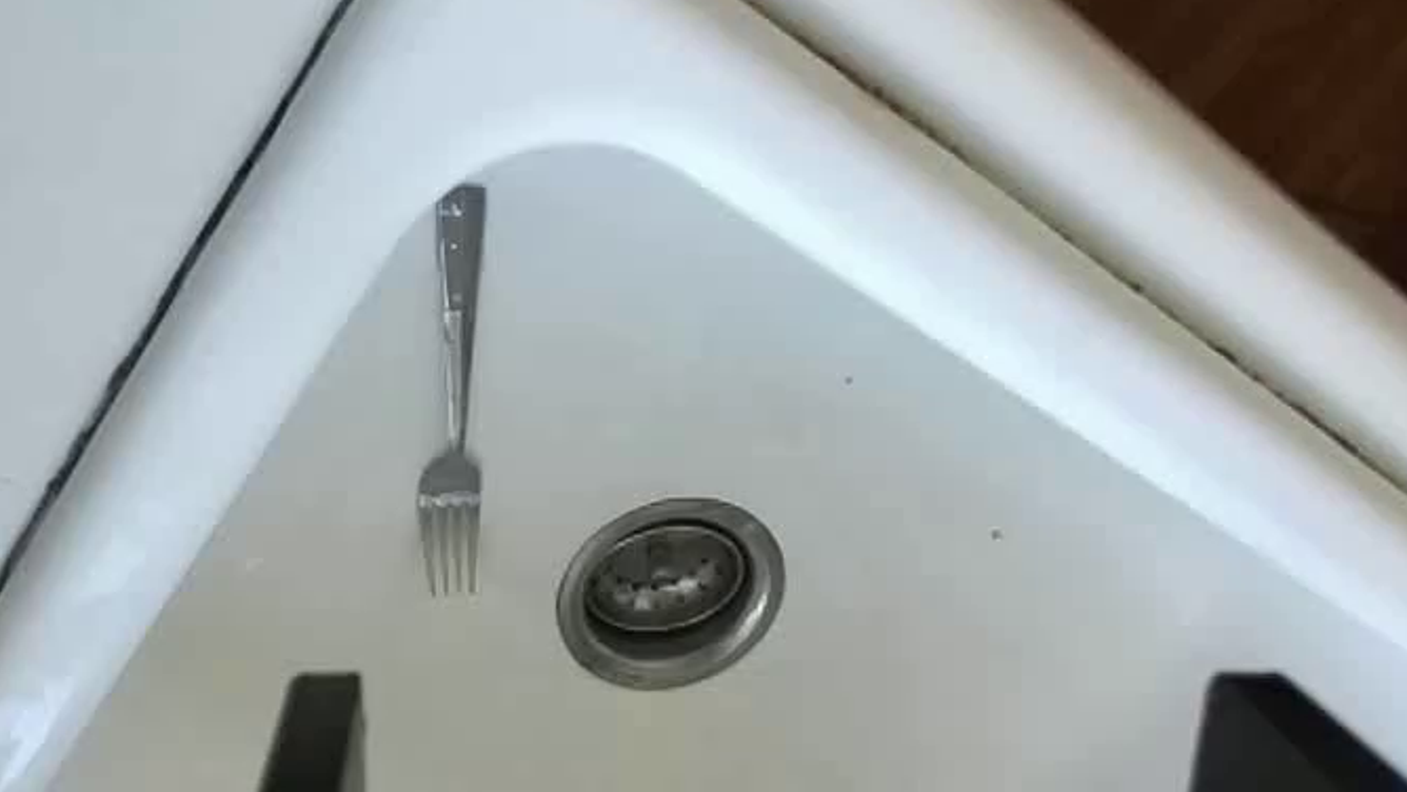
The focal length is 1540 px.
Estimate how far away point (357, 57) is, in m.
0.395
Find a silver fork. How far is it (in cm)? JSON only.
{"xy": [449, 485], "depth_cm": 68.9}
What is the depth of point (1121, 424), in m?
0.510
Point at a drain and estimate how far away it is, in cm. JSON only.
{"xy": [675, 576], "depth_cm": 74.6}
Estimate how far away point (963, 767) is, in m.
0.832
